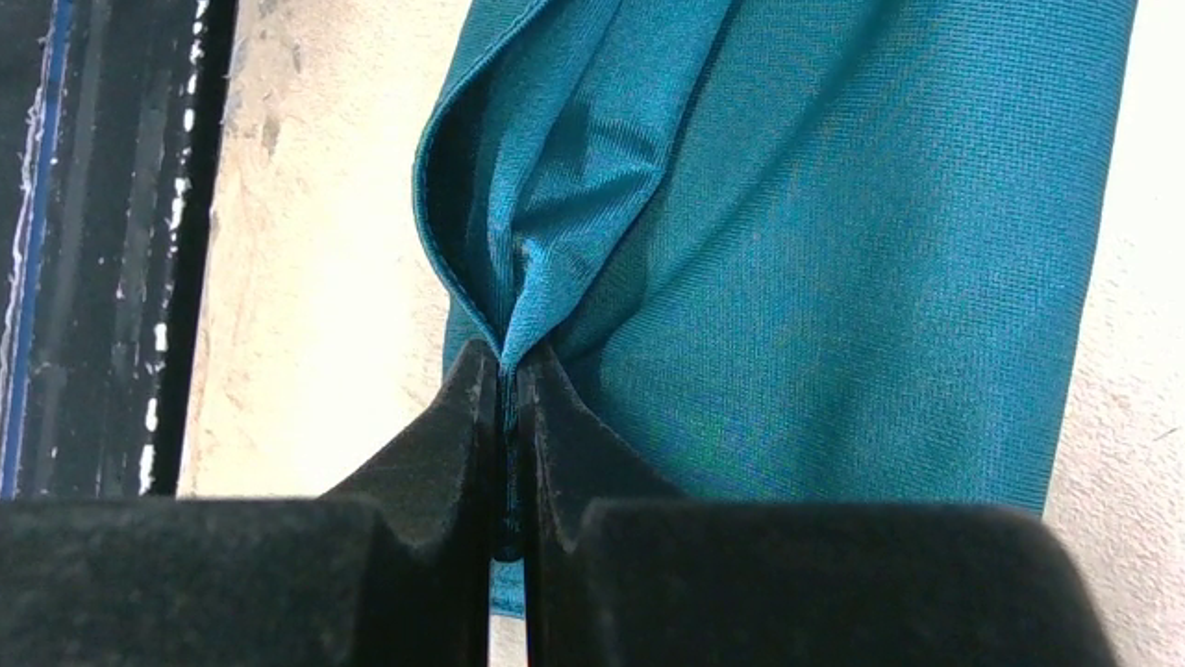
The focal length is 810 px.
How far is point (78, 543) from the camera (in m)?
0.033
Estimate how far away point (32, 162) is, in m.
0.238
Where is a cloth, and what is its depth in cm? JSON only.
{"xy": [765, 147], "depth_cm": 12.7}
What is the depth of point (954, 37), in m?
0.110
